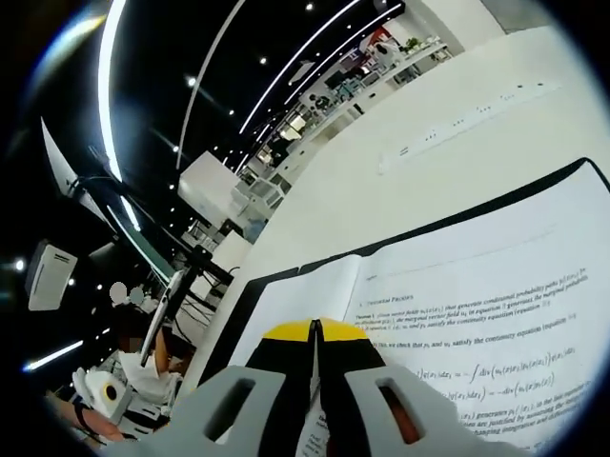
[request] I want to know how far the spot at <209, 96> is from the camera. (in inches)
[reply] roughly 113.2 in
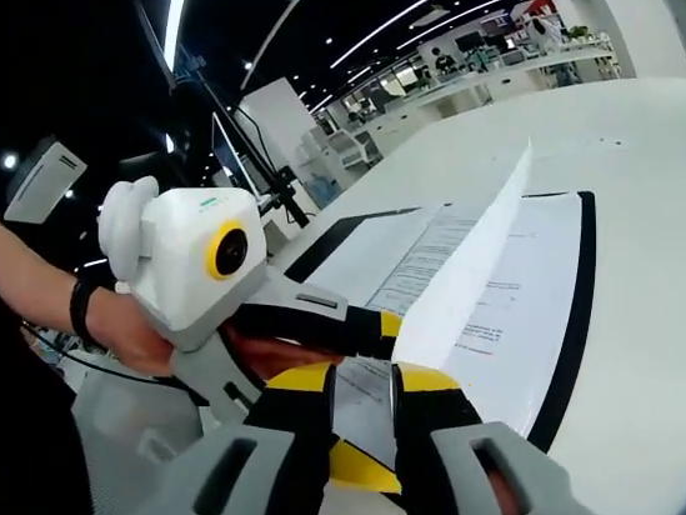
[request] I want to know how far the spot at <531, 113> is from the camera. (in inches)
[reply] roughly 18.0 in
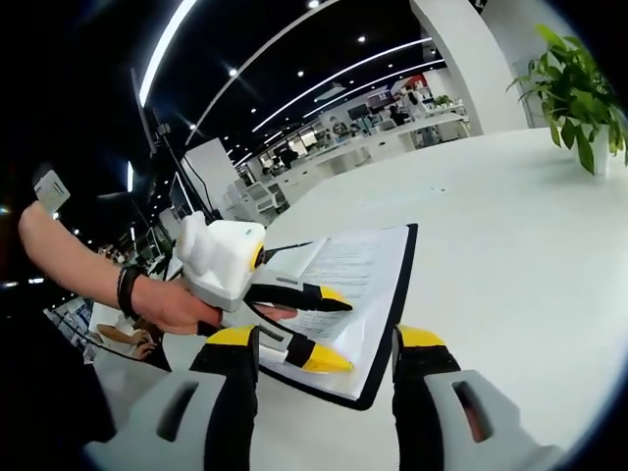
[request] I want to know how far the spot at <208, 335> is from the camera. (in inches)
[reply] roughly 7.6 in
